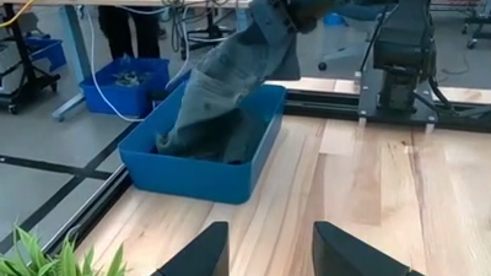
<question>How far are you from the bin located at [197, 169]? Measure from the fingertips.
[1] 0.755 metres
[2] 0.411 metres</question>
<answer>2</answer>
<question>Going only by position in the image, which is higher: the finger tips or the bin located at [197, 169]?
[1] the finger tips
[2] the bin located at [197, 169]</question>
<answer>2</answer>
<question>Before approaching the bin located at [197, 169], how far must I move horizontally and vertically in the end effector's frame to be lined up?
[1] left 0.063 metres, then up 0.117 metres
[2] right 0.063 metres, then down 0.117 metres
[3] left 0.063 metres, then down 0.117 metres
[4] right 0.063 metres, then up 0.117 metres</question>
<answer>3</answer>
